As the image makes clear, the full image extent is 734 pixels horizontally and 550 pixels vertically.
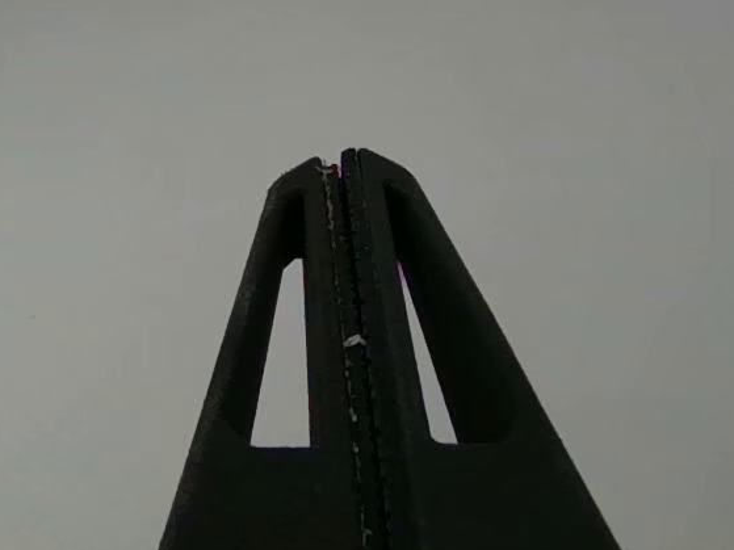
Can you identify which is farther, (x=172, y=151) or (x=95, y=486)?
(x=172, y=151)

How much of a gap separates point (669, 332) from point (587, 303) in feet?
0.097

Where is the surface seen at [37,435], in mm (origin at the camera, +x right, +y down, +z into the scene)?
(-106, 51, 268)

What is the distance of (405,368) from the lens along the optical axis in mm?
89

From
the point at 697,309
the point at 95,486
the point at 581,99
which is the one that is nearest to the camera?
the point at 95,486

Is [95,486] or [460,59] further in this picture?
[460,59]

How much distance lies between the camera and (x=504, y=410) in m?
0.086

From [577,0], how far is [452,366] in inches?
17.52

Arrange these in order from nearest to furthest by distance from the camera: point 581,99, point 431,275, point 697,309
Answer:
point 431,275 → point 697,309 → point 581,99

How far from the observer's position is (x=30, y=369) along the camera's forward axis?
285 millimetres

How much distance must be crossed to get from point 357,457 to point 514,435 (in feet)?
0.049

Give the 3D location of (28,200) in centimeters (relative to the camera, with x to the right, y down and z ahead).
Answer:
(-14.1, -3.1, 34.0)

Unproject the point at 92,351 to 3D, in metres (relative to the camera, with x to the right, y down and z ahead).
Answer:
(-0.096, 0.027, 0.293)

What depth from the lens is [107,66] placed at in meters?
0.412

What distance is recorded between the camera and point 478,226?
0.356 meters

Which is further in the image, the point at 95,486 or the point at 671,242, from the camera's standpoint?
the point at 671,242

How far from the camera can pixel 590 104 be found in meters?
0.423

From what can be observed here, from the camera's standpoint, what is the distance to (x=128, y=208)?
344mm

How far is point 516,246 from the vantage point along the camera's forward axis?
34.9cm

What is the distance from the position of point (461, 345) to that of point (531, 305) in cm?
23.6

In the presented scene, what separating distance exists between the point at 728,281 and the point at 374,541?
0.305m

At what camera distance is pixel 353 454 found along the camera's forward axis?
8.0 centimetres
